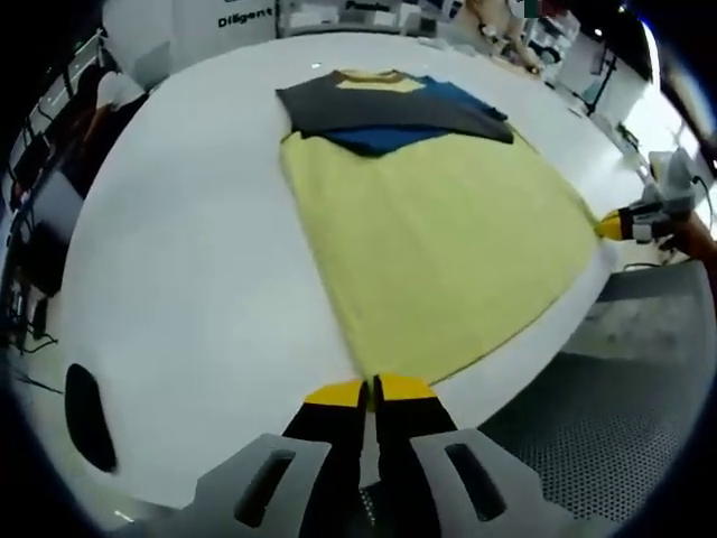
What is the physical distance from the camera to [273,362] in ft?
0.401

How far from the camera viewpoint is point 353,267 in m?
0.153

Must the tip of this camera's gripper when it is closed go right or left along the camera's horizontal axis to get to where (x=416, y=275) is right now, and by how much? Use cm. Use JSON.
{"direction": "right", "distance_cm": 3.7}

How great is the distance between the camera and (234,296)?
0.137m

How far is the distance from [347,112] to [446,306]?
0.758 feet

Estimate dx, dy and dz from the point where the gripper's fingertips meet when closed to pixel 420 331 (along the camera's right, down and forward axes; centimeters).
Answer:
(3.6, -1.3, 1.0)

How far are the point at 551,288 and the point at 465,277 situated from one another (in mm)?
94

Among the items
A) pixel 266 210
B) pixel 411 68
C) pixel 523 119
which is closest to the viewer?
pixel 266 210

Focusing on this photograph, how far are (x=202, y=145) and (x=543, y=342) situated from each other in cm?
39.4

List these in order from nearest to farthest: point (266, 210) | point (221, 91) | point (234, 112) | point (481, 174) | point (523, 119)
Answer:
point (266, 210) < point (481, 174) < point (234, 112) < point (221, 91) < point (523, 119)

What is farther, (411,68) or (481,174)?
(411,68)

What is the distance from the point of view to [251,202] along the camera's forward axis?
170 mm

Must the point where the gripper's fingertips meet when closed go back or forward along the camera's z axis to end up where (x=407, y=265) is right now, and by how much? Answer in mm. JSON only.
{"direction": "forward", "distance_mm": 31}

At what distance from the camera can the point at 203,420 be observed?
3.89 inches

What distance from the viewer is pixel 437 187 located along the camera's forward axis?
192 millimetres

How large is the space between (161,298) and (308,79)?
38.4 centimetres

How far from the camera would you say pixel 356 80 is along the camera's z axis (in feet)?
0.953

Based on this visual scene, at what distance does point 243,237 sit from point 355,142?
13.5 cm

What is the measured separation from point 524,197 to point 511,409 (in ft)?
0.677

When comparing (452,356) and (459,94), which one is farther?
(459,94)

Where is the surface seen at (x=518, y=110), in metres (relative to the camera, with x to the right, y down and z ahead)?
(0.341, -0.348, 0.354)

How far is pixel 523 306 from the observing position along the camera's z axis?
0.150m

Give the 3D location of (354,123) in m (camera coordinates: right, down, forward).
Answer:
(-0.009, -0.152, 0.217)

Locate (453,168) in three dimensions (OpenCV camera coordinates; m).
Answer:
(0.088, -0.098, 0.207)

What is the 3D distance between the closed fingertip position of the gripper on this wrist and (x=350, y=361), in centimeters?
0.6

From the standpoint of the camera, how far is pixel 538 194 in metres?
0.214

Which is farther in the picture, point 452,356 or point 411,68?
point 411,68
